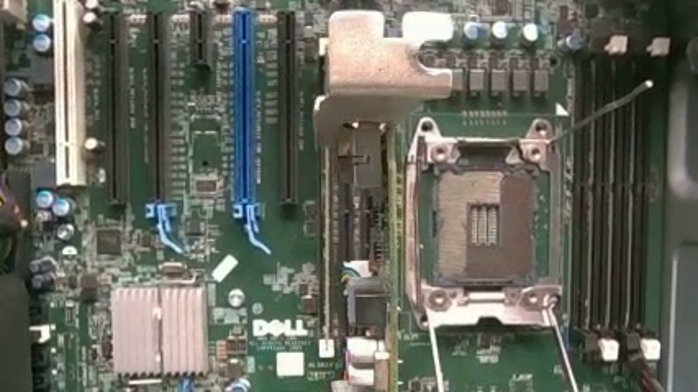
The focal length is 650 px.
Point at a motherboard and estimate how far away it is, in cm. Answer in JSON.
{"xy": [236, 258], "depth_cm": 31.4}
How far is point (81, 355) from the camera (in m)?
0.31
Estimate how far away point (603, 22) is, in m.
0.31
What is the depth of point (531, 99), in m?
0.31
